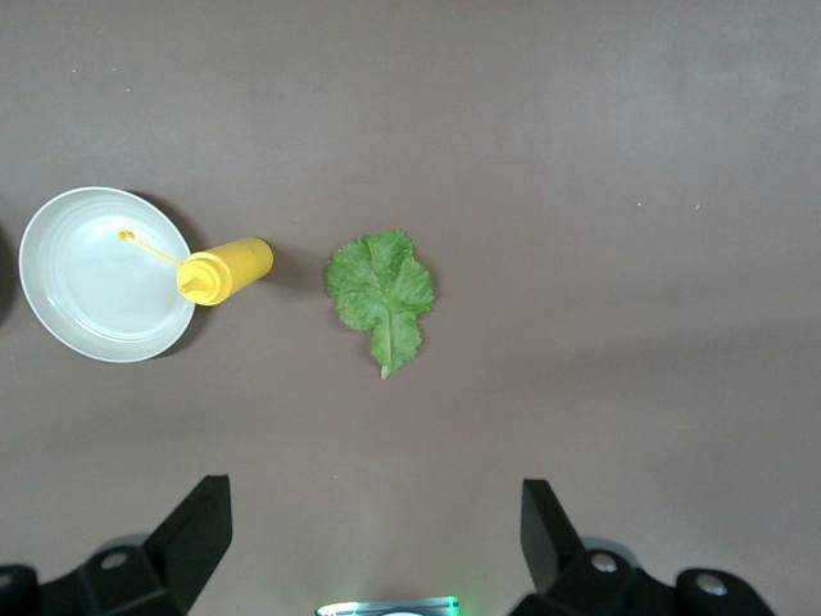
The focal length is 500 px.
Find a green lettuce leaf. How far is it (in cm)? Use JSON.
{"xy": [380, 288], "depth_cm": 56.1}
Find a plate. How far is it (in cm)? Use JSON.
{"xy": [107, 298], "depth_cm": 57.5}
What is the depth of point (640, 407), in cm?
60.6
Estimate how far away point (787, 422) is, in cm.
60.9
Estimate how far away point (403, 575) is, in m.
0.666
